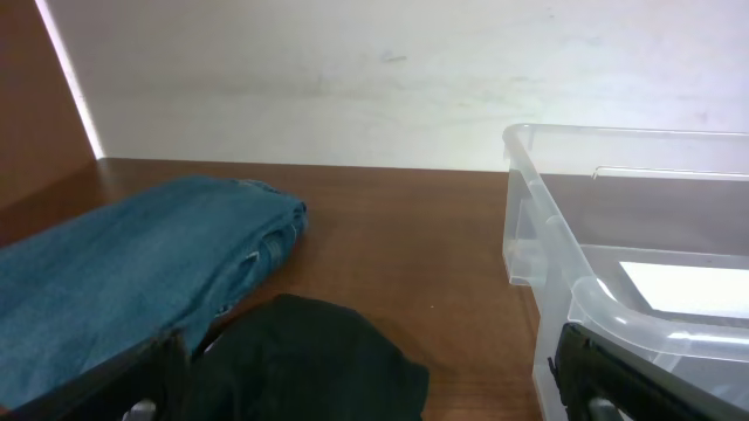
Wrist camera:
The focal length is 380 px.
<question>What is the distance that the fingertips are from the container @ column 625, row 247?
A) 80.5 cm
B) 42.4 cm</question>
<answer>B</answer>
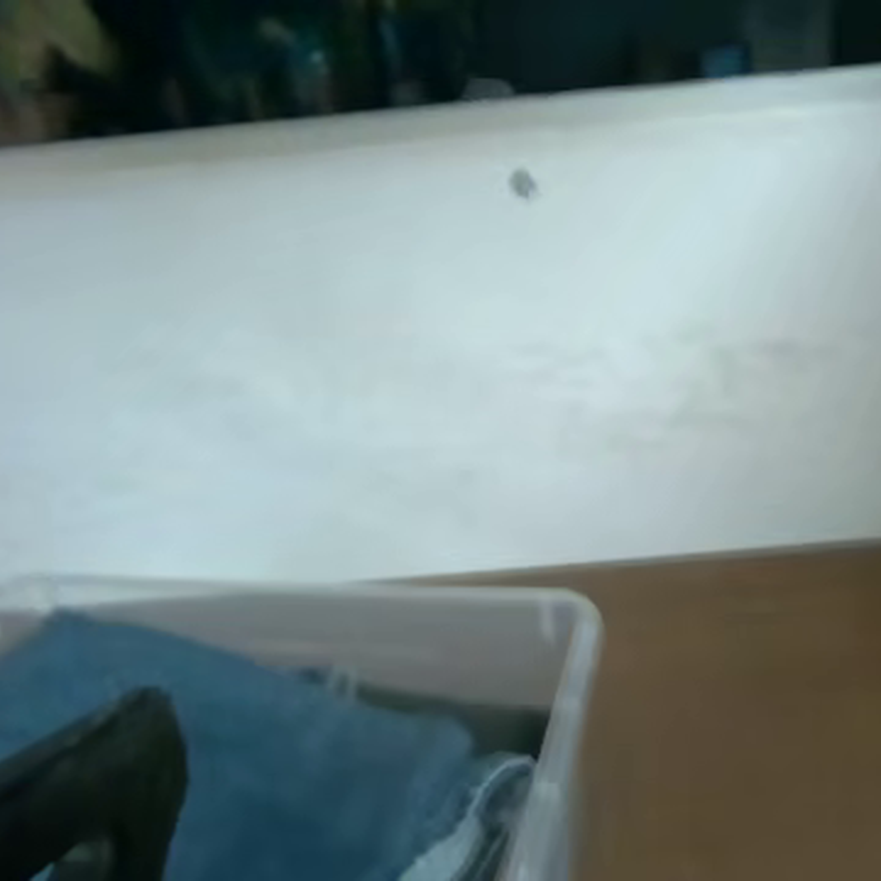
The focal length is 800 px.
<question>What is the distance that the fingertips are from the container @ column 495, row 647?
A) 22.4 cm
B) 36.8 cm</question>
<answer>B</answer>
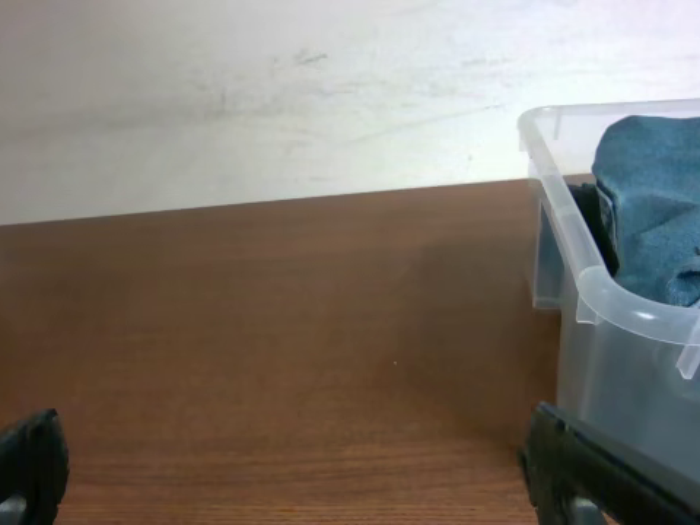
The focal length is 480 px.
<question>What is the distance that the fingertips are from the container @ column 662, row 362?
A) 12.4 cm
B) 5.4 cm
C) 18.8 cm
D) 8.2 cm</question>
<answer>C</answer>
